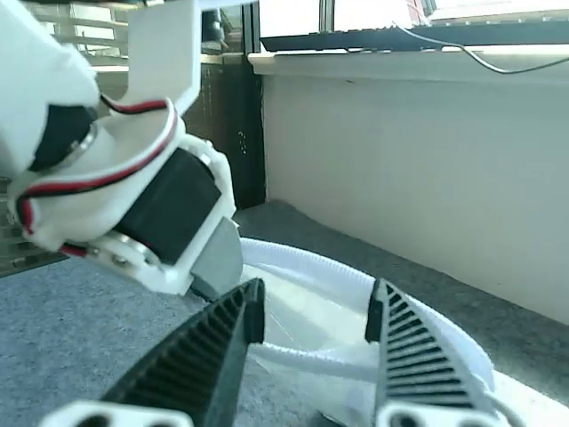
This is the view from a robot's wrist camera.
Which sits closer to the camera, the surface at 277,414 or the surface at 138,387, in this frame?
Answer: The surface at 138,387, by the look of it.
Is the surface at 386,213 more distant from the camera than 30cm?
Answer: Yes
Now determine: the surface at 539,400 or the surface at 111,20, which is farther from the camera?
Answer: Farther: the surface at 111,20
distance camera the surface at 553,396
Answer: Its depth is about 33.0cm.
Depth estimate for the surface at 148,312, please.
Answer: That's 45.2cm.
